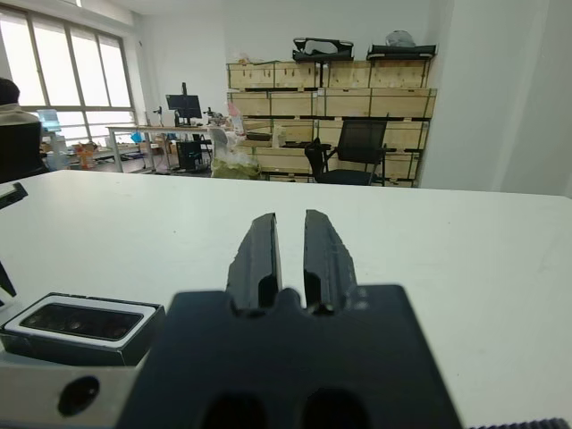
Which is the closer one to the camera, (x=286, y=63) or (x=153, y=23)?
(x=286, y=63)

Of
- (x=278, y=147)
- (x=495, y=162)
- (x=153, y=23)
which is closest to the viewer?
(x=495, y=162)

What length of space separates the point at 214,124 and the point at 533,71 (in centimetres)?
266.2

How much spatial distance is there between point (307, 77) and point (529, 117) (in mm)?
1771

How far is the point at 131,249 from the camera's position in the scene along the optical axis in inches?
13.53

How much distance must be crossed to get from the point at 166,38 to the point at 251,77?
77.04 inches

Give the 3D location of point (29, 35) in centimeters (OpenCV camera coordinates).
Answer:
(-309.6, -225.8, 287.5)

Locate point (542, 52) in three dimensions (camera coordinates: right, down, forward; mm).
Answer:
(1684, -1209, 1727)

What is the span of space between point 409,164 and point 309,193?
2.115 meters

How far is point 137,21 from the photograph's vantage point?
3.632m

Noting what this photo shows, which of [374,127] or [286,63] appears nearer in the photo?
[374,127]

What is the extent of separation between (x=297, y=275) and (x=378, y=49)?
2639 millimetres

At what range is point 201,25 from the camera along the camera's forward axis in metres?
3.358

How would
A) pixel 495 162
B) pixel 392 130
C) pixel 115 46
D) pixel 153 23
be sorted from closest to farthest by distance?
pixel 495 162 < pixel 392 130 < pixel 153 23 < pixel 115 46

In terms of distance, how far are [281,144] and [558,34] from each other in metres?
2.216

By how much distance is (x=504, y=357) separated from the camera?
0.630 feet

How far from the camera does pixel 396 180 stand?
2.467 metres

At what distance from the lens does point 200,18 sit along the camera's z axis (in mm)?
3338

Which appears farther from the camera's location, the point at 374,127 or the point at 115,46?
the point at 115,46

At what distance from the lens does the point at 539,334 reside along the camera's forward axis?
0.697ft

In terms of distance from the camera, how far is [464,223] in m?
0.440

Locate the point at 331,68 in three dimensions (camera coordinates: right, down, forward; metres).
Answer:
(0.324, -1.454, 2.390)

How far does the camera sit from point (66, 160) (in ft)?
10.013
